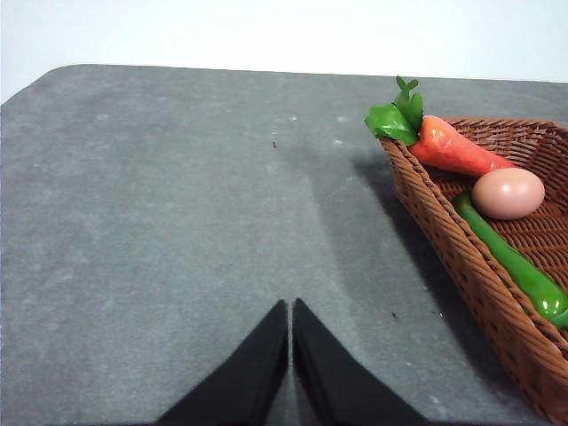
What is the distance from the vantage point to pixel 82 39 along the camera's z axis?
0.66 metres

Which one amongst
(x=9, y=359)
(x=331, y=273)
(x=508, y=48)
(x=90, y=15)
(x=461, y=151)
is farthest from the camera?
(x=508, y=48)

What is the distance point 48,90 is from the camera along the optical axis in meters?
0.58

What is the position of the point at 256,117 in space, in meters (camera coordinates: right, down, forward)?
(-0.047, -0.130, 0.546)

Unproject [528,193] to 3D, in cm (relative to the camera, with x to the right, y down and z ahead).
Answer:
(19.6, -1.7, 33.5)

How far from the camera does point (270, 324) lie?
10.3 cm

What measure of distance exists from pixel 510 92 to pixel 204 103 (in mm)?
513

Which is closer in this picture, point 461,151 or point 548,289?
point 548,289

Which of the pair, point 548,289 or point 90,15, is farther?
point 90,15

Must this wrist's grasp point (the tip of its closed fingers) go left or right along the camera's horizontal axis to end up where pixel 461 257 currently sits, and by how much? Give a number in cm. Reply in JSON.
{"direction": "right", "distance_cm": 10.0}

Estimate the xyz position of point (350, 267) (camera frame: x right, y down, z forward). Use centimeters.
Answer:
(4.6, 4.2, 31.5)

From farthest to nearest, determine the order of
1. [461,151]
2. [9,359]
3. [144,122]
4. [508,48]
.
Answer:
[508,48] > [144,122] > [461,151] > [9,359]

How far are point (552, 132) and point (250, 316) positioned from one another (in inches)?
14.03

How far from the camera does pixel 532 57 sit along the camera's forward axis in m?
0.73

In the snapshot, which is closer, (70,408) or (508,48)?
(70,408)

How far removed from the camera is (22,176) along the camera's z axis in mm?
393

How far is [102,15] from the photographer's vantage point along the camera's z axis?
2.112ft

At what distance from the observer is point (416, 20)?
0.68 meters

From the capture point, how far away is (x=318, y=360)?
0.09m

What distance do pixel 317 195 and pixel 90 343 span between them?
0.23 meters

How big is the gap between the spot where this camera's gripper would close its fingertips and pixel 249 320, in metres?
0.15

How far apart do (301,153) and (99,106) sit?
28.8cm

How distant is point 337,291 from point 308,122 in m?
0.31

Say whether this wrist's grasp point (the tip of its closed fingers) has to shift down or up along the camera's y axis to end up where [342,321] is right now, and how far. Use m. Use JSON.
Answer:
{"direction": "down", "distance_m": 0.043}

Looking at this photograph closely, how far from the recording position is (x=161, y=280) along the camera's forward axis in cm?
29.3

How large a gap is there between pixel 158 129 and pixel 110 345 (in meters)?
0.32

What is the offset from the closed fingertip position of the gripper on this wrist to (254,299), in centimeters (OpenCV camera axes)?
(-2.7, 3.1, 16.0)
